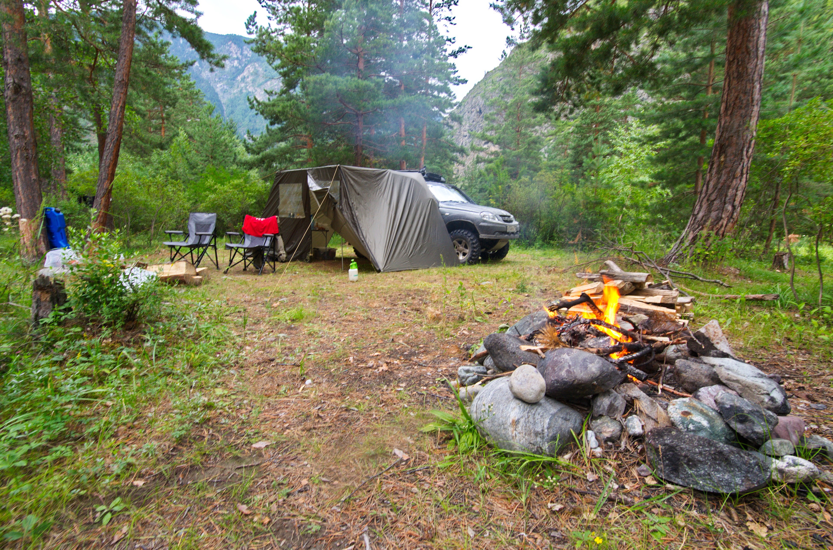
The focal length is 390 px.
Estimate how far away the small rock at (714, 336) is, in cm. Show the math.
Opposite edges: (700, 328), (735, 357)
True size: about 30.0 cm
Size in pixels = sqrt((735 - 700)^2 + (357 - 328)^2) = 45 px
Distance from the camera = focal length * true size / size in pixels = 390 * 30.0 / 45 = 260.0 cm
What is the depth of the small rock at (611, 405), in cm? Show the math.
Opposite edges: (591, 403), (626, 403)
True size: about 18.1 cm
Size in pixels = 626 - 591 = 35 px
Distance from the camera = focal length * true size / size in pixels = 390 * 18.1 / 35 = 201.7 cm
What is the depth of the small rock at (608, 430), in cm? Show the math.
Opposite edges: (590, 428), (622, 428)
True size: about 16.1 cm
Size in pixels = 622 - 590 = 32 px
Distance from the camera = focal length * true size / size in pixels = 390 * 16.1 / 32 = 196.2 cm
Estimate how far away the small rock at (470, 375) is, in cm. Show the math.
Opposite edges: (457, 375), (487, 375)
True size: about 20.5 cm
Size in pixels = 487 - 457 = 30 px
Distance from the camera = focal length * true size / size in pixels = 390 * 20.5 / 30 = 266.5 cm
